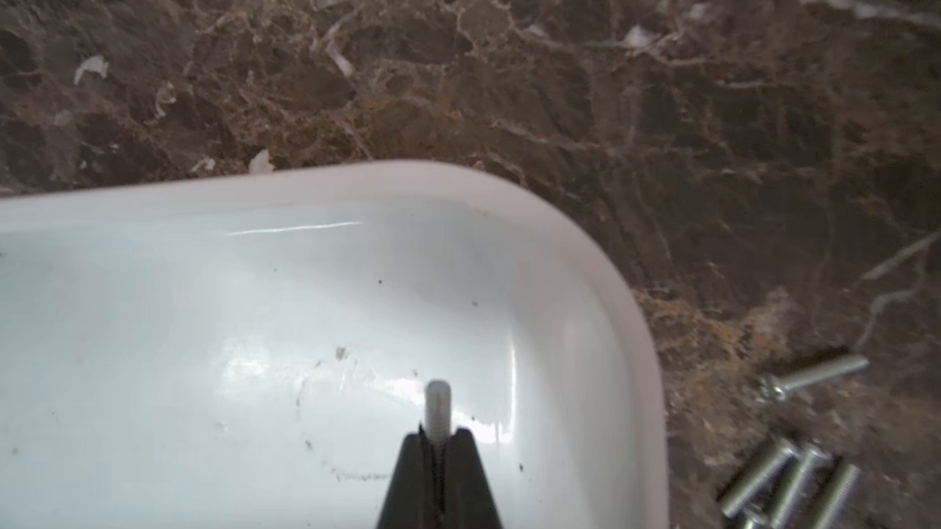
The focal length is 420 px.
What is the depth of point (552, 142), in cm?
13.8
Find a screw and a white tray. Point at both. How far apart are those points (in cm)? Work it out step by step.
Screw: at (779, 387), depth ≈ 14.0 cm
White tray: at (130, 374), depth ≈ 14.8 cm
Difference across the image ≈ 22.0 cm
Depth difference = 14.8 - 14.0 = 0.8 cm
Distance = sqrt(difference across the image^2 + depth difference^2) = sqrt(22.0^2 + 0.8^2) = 22.0 cm
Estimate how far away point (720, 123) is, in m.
0.14
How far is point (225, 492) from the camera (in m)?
0.15
